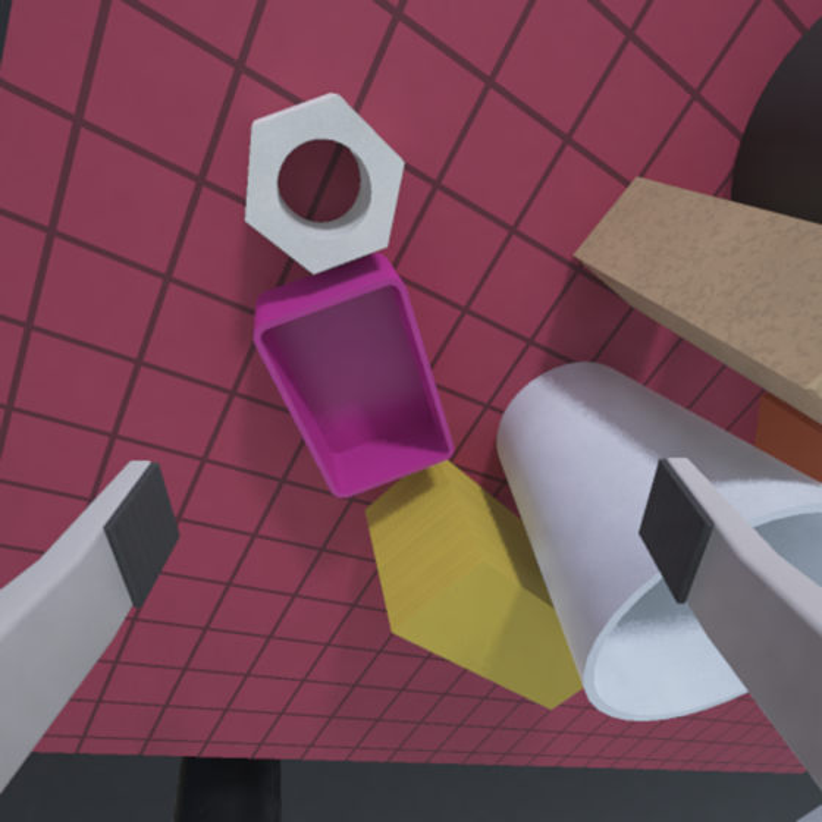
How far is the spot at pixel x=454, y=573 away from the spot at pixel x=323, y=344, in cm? 8.9
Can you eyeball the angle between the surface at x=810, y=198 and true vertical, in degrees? 0
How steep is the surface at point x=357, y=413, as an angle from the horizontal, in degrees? 0
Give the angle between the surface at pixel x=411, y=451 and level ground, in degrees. 90
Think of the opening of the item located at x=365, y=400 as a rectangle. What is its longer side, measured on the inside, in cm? 6.7
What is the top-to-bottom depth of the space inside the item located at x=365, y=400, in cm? 2.4
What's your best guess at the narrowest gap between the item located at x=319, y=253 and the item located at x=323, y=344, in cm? 0.6
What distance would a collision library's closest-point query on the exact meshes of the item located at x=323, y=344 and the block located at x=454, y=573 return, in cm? 1.5
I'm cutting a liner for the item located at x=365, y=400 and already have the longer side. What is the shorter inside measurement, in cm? 4.2
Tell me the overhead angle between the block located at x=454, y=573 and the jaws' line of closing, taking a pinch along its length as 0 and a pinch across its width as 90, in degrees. 48
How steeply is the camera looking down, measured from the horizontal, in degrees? 55
